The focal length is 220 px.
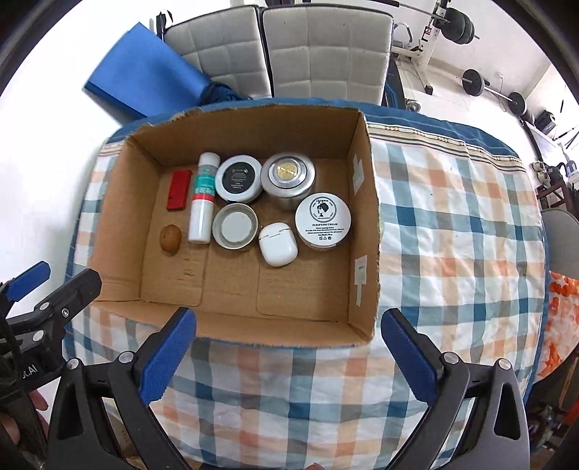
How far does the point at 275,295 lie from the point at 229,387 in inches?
6.10

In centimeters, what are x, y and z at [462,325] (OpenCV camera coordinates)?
(27.8, 12.5, 25.5)

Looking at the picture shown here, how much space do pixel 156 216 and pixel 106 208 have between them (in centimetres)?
10.3

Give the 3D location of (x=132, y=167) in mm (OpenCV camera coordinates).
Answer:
(-240, -123, 270)

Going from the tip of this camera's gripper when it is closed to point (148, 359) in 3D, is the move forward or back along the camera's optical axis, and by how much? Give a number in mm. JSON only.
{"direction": "back", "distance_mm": 63}

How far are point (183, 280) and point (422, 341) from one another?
0.309 metres

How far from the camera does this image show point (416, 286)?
27.6cm

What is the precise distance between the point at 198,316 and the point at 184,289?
6.6cm

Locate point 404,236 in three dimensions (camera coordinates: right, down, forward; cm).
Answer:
(17.0, -1.5, 29.1)

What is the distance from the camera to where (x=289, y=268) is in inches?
11.59

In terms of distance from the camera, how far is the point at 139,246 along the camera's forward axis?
30.3cm

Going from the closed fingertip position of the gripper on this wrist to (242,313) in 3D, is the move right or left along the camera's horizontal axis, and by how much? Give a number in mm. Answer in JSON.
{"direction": "left", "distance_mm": 61}

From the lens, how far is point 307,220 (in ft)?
0.861

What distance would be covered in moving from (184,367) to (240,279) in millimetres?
167

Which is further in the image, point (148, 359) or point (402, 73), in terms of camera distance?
point (402, 73)

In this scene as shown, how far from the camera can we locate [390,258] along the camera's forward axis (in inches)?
11.29

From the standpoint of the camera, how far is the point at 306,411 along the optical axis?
0.820 feet

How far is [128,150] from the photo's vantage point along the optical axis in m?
0.253

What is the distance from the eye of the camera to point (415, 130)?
31.4 cm

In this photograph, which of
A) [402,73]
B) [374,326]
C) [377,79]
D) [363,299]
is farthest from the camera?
[402,73]

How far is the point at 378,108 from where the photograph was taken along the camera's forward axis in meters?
0.332

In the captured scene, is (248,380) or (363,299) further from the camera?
(248,380)

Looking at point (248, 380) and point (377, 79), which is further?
point (377, 79)

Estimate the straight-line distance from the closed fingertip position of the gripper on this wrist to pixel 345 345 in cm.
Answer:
7.5

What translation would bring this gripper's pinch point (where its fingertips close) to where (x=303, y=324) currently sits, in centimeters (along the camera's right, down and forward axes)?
(1.8, 5.6, 12.3)

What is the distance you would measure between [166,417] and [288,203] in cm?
41.1

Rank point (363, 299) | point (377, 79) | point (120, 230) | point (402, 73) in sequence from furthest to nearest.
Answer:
point (402, 73) → point (377, 79) → point (120, 230) → point (363, 299)
